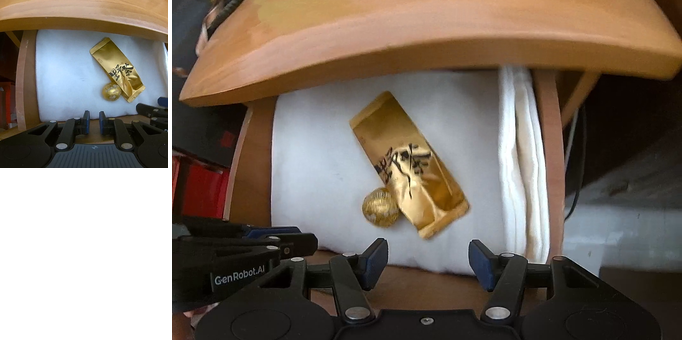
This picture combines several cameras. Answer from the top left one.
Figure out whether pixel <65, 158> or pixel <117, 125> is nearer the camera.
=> Pixel <65, 158>.
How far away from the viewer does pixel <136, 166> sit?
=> 4 centimeters.
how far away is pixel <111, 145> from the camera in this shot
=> 6 centimeters.
